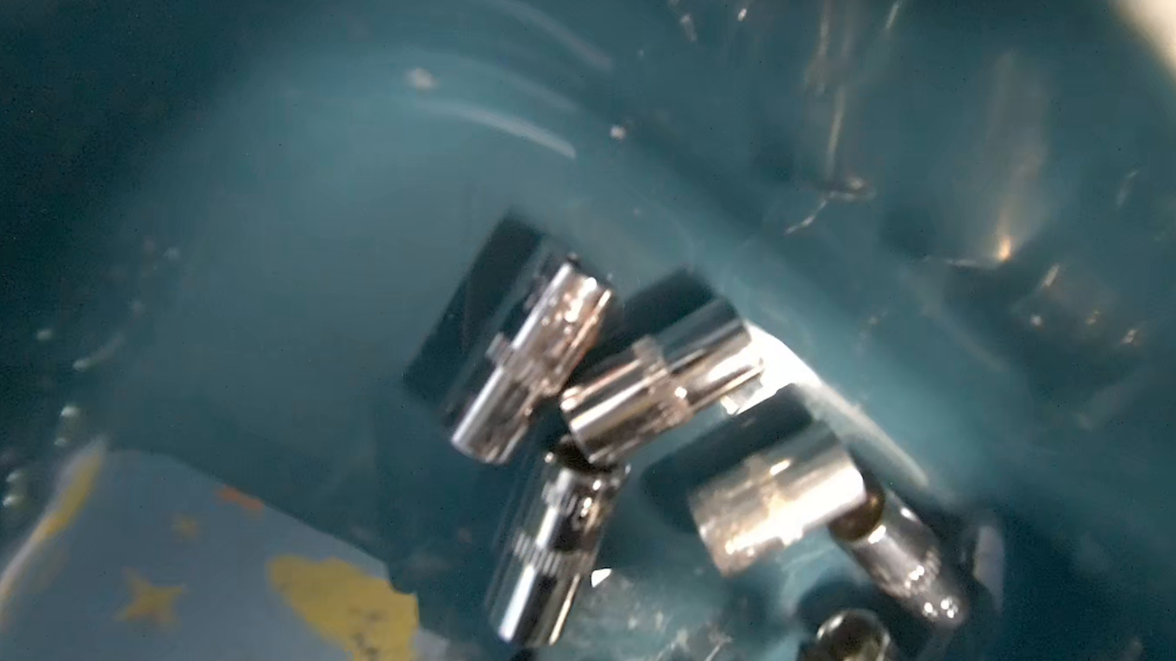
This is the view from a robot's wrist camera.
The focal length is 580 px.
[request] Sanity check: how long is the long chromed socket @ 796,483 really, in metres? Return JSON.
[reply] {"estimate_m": 0.026}
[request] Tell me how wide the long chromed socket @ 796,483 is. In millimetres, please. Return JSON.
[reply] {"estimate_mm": 14}
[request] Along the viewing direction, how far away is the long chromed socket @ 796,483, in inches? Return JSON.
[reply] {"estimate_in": 3.5}
